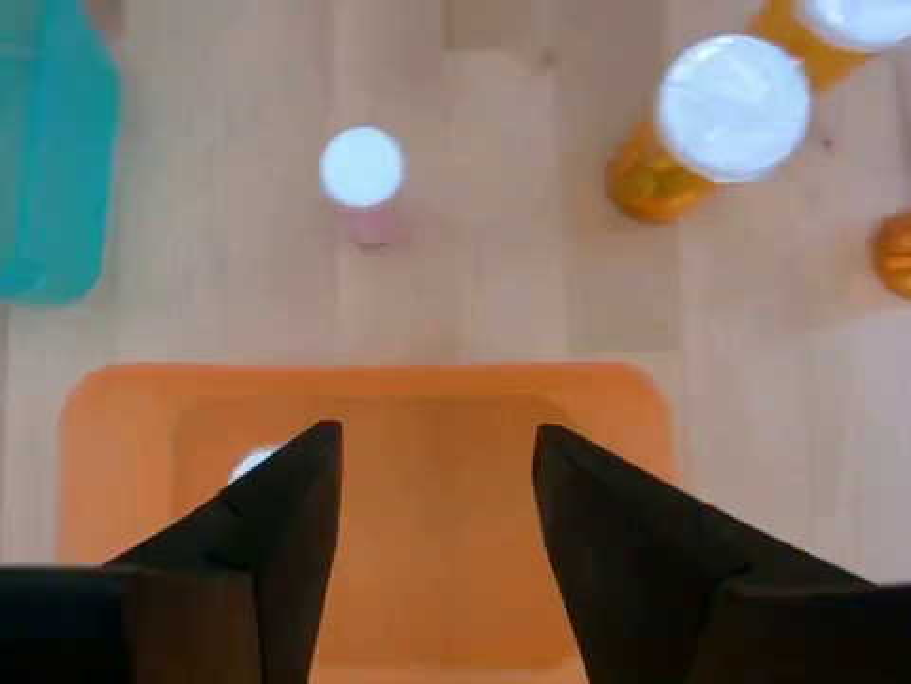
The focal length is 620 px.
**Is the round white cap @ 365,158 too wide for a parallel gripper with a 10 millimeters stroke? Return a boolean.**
True

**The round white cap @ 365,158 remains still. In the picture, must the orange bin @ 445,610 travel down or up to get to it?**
Up

